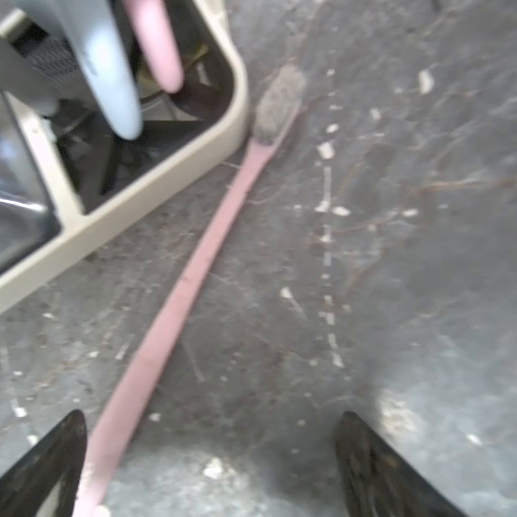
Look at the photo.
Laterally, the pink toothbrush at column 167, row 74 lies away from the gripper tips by 1.6 cm to the left.
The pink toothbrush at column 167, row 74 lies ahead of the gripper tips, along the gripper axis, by 4.0 cm.
